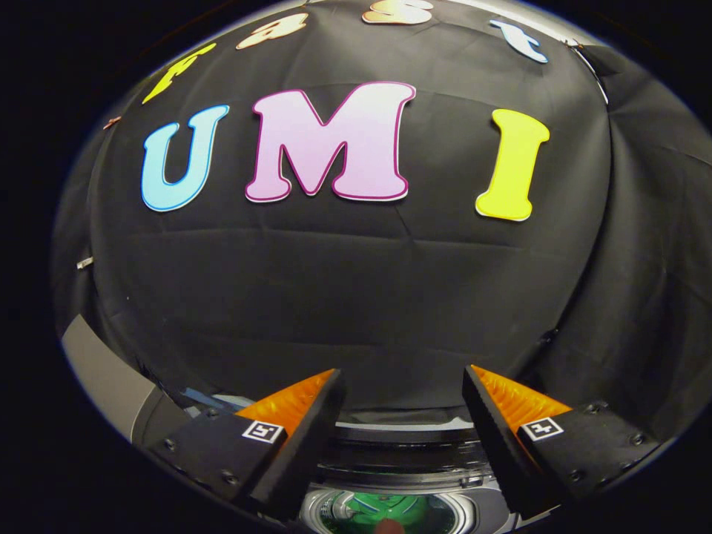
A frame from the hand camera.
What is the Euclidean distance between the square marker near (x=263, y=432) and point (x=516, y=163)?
59.8 cm
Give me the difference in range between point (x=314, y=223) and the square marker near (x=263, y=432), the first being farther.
43.8 cm
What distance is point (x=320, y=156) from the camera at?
44.5 cm
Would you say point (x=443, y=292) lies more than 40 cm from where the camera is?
Yes
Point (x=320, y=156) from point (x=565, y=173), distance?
56.5 cm
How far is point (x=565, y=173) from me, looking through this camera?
37.5 cm
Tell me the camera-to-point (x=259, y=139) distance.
43.6 cm
